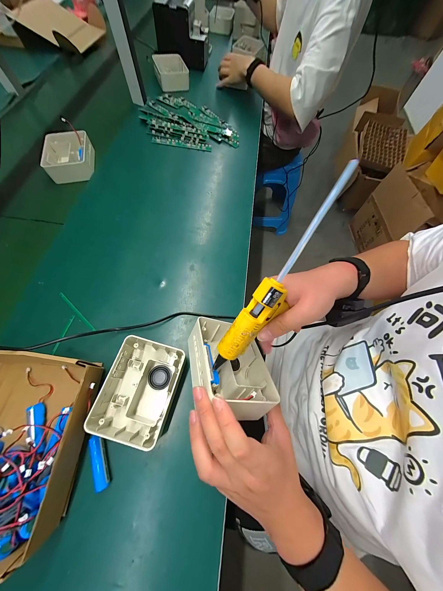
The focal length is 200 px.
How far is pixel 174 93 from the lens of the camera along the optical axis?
0.733m

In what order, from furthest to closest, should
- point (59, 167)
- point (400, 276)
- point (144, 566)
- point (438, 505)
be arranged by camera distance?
point (59, 167) → point (400, 276) → point (144, 566) → point (438, 505)

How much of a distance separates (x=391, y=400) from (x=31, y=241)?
2.412ft

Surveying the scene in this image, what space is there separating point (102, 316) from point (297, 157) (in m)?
1.121

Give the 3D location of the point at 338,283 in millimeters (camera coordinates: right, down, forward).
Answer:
(161, -16, 276)

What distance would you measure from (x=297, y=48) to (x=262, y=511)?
1.155 meters

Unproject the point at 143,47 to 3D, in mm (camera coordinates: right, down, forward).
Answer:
(-331, -1048, 848)

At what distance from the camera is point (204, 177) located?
0.579 meters

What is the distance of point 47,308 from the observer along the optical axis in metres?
0.403

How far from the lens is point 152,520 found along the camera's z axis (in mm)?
282

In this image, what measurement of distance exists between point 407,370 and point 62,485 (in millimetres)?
437

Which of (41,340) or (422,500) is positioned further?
(41,340)

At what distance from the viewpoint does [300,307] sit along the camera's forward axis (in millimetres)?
250

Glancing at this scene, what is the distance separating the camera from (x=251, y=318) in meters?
0.239

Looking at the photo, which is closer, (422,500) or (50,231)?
(422,500)

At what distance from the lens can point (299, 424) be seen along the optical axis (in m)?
0.347

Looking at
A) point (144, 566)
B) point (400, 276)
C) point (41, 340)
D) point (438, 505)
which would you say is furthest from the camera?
point (41, 340)

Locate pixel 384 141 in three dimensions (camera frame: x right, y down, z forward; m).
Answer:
(1.090, -1.035, 1.347)

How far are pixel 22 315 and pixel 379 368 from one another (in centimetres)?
62.1

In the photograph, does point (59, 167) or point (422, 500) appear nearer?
point (422, 500)

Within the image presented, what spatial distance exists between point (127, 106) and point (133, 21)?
133.4 centimetres

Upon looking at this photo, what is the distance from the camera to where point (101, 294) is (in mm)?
412

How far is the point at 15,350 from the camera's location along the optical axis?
28.3cm
